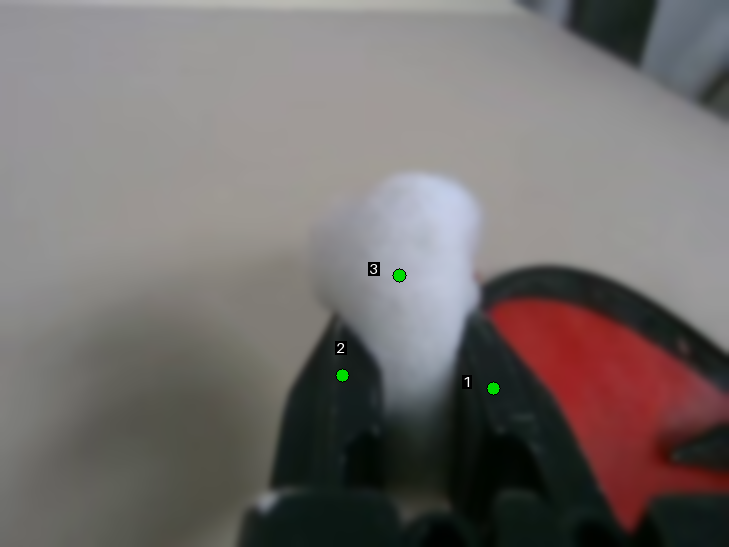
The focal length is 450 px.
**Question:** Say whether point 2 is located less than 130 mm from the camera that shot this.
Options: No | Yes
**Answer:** Yes

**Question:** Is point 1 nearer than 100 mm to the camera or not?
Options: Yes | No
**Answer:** Yes

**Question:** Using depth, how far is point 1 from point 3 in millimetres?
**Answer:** 21 mm.

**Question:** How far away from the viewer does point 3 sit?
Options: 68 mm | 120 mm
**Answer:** 68 mm

